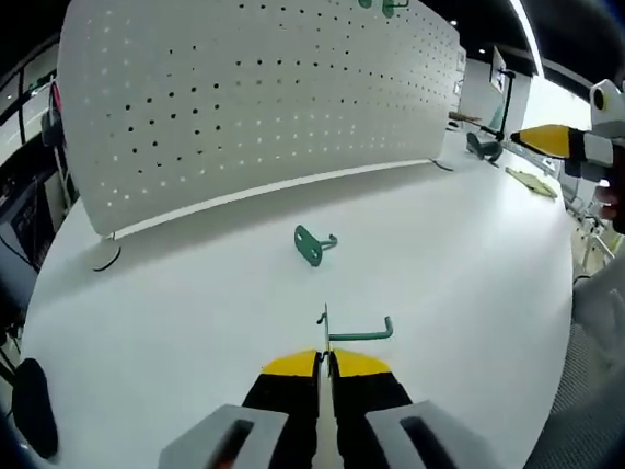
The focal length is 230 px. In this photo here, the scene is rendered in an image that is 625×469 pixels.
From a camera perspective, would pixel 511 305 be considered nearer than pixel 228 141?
Yes

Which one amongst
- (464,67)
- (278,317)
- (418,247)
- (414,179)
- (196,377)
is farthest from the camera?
(464,67)

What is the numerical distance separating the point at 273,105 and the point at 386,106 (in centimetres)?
21.1

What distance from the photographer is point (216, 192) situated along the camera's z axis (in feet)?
0.92

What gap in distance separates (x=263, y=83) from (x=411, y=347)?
1.012 ft

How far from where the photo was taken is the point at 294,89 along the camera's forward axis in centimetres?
25.6

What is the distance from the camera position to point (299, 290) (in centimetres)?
18.7

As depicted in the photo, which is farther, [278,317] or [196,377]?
[278,317]

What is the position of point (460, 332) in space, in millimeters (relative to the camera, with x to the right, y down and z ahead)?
(123, 81, 151)

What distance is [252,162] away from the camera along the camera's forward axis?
28.7 centimetres

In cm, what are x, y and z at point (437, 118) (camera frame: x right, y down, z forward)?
(29.1, -27.6, 43.9)

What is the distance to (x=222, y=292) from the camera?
0.18 m

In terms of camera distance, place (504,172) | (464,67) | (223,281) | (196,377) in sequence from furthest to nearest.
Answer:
1. (464,67)
2. (504,172)
3. (223,281)
4. (196,377)

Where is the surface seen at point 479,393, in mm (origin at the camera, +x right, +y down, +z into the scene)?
(122, 116, 105)

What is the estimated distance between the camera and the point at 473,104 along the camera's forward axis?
3.44 metres

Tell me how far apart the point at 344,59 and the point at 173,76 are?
0.742 ft

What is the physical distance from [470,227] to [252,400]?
34.0cm

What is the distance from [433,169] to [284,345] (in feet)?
1.64

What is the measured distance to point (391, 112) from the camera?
36.1 cm

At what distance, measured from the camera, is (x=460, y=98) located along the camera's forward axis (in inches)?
138.68

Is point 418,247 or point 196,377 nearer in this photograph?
point 196,377

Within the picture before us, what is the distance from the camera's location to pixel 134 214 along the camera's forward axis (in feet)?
0.74

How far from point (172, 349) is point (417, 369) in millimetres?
177
